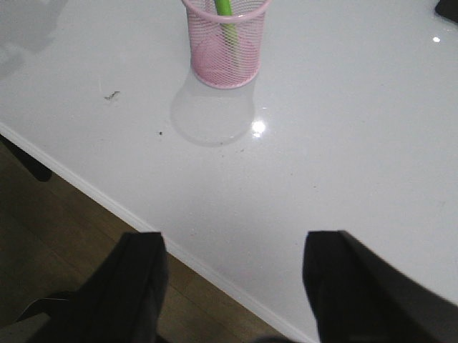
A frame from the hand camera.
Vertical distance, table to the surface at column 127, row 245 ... 21.5cm
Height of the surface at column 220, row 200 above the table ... 0.0cm
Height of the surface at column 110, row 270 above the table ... 22.3cm
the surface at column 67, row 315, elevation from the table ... 23.3cm
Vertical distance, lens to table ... 31.7cm
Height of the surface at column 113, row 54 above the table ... 0.0cm
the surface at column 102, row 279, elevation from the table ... 22.5cm
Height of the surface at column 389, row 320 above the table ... 23.5cm
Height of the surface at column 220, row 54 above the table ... 5.2cm
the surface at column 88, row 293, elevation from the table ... 22.9cm
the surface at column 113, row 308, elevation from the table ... 23.2cm
